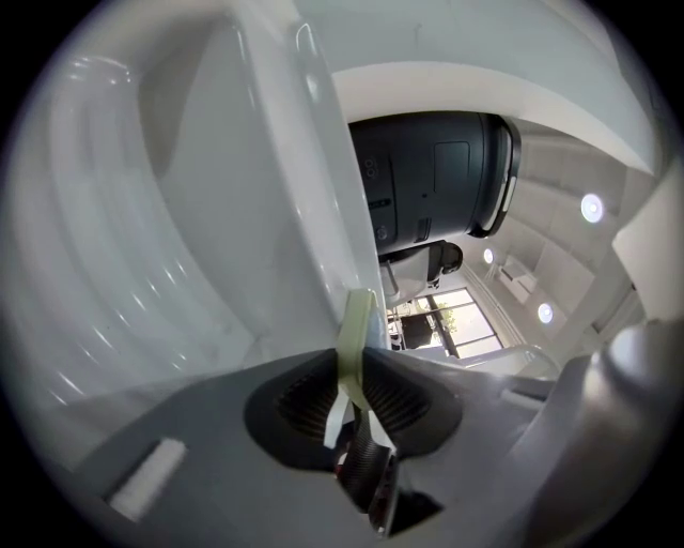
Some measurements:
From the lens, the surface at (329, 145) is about 12 centimeters away.
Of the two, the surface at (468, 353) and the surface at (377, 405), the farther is the surface at (468, 353).
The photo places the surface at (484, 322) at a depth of 453 centimeters.
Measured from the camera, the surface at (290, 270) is 9 centimeters away.
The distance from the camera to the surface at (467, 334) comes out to 455 centimeters.
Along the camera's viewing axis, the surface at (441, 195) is 45 centimeters out.
